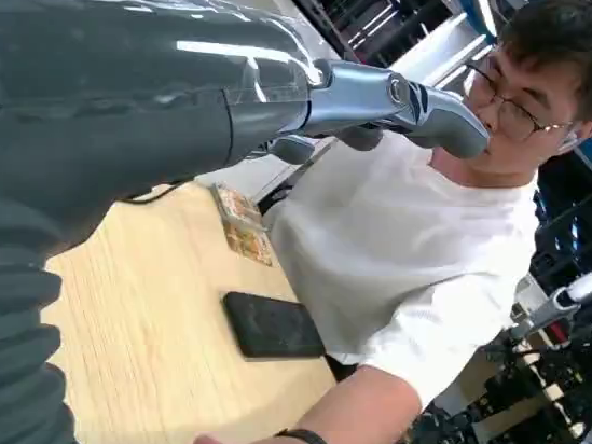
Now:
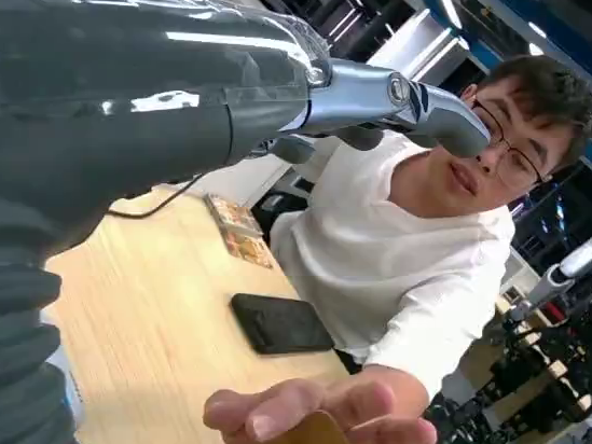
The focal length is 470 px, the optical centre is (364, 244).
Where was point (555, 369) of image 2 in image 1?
[551, 392]
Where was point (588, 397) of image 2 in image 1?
[580, 424]
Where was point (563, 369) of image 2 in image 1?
[559, 393]
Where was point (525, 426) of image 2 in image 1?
out of view
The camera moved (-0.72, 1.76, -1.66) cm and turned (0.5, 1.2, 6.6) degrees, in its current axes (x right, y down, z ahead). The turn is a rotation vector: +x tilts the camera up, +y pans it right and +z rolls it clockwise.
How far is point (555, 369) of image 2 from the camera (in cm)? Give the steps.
In image 1: (551, 392)
Lens distortion: small
Without the rotation = (551, 392) rotated by (-0.5, -1.2, -6.6) degrees = (556, 373)
Shift in y = 373 − 369 = 4 px, too small to triangulate
Depth ≈ 200.9 cm
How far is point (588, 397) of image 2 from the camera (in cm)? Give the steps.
In image 1: (580, 424)
Lens distortion: small
Without the rotation = (580, 424) rotated by (-0.5, -1.2, -6.6) degrees = (588, 402)
Shift in y = 402 − 397 = 5 px, too small to triangulate
Depth ≈ 196.6 cm
